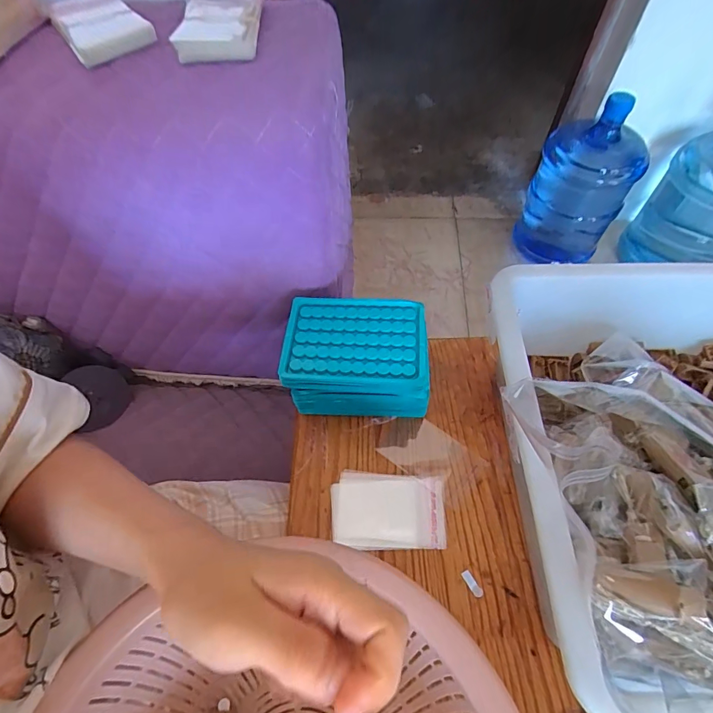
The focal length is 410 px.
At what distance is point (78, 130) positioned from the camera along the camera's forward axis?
0.334 meters

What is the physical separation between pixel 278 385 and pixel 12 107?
14.92 inches

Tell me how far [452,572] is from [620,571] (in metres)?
0.149

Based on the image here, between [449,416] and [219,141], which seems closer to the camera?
[219,141]

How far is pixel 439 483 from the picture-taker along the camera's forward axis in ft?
1.292

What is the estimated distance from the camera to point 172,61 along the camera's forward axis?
0.336 m

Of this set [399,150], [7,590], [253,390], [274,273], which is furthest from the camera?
[399,150]

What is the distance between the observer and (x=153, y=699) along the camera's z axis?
0.285 metres

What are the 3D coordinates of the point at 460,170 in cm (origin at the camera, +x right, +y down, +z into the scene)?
(34.8, -62.1, 137.7)

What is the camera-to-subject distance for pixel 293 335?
0.400m

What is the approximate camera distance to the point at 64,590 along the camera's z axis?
10.82 inches

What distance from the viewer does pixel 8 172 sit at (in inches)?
14.18

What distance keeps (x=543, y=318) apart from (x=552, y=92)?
1.441 metres

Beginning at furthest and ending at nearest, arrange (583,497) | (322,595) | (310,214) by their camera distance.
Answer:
(310,214) > (583,497) > (322,595)

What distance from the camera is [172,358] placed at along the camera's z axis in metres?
0.542

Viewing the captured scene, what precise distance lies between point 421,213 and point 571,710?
1.249m

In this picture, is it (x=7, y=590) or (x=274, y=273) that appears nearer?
(x=7, y=590)

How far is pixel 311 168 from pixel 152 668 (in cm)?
38.8

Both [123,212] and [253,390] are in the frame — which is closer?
[123,212]

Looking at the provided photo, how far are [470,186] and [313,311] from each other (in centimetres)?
114.4

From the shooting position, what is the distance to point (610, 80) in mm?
904

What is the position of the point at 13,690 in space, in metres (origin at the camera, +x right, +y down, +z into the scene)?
(-0.182, 0.177, 0.219)

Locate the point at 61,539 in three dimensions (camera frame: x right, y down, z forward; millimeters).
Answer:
(-178, 110, 248)
